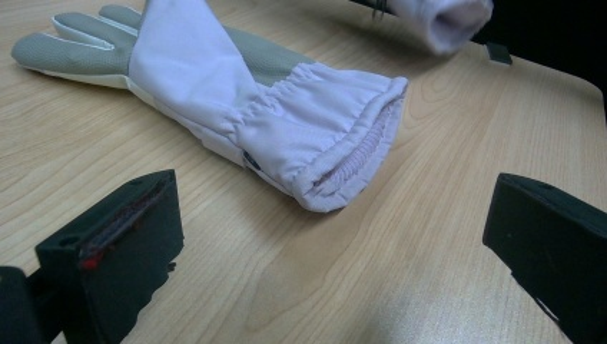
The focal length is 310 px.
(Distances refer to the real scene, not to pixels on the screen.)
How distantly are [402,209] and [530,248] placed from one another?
85 millimetres

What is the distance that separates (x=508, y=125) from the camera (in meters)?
0.230

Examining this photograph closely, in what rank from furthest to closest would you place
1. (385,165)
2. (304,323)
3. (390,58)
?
(390,58) → (385,165) → (304,323)

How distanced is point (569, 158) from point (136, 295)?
26.1 centimetres

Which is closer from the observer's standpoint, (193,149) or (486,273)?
(486,273)

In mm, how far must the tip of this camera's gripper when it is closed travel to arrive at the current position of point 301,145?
33

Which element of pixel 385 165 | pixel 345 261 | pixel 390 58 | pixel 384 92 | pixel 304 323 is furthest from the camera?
pixel 390 58

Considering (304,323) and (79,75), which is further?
(79,75)

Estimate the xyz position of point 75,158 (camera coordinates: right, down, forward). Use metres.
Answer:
(-0.117, -0.007, 0.157)

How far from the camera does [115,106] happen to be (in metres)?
0.191

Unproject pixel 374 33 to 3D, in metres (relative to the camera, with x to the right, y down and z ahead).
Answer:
(0.073, -0.143, 0.321)

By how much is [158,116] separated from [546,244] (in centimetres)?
19.4

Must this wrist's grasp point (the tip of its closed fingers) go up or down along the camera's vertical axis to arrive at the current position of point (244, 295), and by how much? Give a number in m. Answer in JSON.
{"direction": "down", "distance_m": 0.040}

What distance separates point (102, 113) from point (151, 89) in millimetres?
41

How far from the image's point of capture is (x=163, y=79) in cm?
16.5

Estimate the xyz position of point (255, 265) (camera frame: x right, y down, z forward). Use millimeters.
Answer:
(-20, 39, 128)

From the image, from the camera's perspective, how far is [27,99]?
0.186 metres

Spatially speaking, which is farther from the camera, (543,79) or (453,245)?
(543,79)

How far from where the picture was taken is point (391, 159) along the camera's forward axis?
187 mm

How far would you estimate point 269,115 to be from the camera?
148mm

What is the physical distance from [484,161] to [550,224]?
0.143m

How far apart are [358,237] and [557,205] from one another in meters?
0.085

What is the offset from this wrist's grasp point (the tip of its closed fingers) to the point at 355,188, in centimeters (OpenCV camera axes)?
(1.6, 0.0, 3.7)

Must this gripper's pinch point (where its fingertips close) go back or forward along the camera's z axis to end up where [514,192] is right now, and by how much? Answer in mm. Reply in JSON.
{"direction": "back", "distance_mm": 35}

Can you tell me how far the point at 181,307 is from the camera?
113 millimetres

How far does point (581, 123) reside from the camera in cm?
24.2

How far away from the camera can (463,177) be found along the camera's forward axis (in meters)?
0.184
